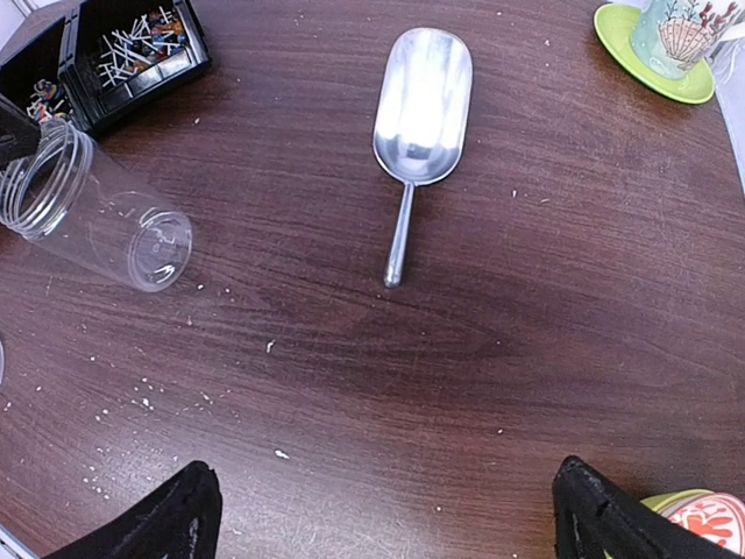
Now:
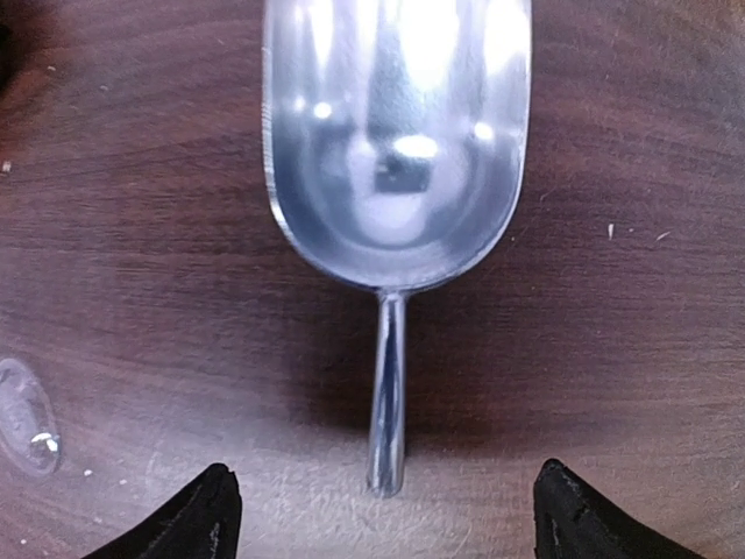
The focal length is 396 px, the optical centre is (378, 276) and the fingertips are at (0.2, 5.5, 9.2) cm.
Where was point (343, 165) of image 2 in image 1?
[396, 145]
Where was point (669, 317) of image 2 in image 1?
[549, 238]
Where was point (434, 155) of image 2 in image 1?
[432, 147]
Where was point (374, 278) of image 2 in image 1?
[403, 176]
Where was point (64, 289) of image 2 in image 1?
[230, 183]
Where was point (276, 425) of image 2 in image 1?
[340, 254]
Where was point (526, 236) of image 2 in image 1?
[470, 189]
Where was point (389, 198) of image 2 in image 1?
[412, 160]
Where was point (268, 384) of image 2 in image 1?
[341, 234]
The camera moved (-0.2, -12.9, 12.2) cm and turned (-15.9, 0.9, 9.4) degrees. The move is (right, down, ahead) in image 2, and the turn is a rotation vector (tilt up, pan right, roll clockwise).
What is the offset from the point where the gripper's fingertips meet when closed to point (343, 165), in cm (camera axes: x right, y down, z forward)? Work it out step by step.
Same point in image 1: (396, 145)
Lens distortion: too large to triangulate
Depth ≈ 10.4 cm
Right of the camera = (x − centre x) × depth / focal length = (343 − 378) × 10.4 / 396 = -0.9 cm
Down from the camera = (y − centre y) × depth / focal length = (165 − 276) × 10.4 / 396 = -2.9 cm
From the fingertips = (right, down, depth) − fingertips = (-0.9, -2.9, 10.4) − (0.2, 5.5, 9.2) = (-1.1, -8.4, 1.2) cm
Would the fingertips close on that exact spot? no
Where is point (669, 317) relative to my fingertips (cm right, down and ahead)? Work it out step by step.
Same point in image 1: (549, 238)
Lens distortion: too large to triangulate
Depth ≈ 11.6 cm
Right of the camera ≈ 10.6 cm
Down from the camera ≈ 1.5 cm
From the fingertips = (right, down, depth) − fingertips = (10.6, 1.5, 11.6) − (0.2, 5.5, 9.2) = (10.4, -4.0, 2.4) cm
Would the fingertips close on that exact spot? no
